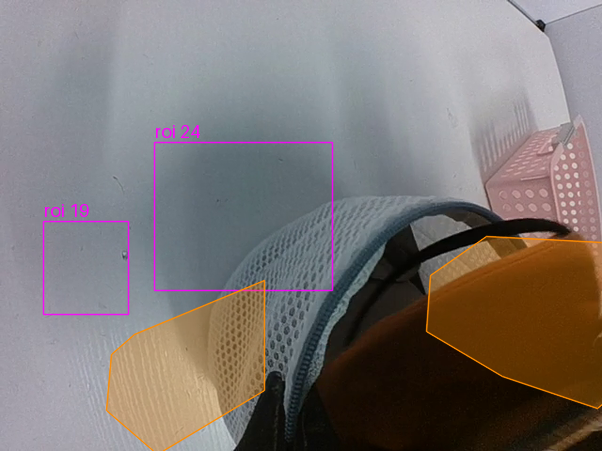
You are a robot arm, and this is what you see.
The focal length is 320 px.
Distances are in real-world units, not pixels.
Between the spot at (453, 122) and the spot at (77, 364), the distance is 36 cm.
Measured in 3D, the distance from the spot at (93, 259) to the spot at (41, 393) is 9 cm.
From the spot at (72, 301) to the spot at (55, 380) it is 5 cm.
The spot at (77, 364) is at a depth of 14 cm.
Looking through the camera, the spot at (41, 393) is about 13 cm away.
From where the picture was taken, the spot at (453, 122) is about 28 cm away.
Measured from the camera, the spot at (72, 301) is 15 cm away.
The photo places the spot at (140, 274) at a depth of 16 cm.
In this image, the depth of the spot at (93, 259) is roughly 15 cm.
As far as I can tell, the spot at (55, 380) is 14 cm from the camera.
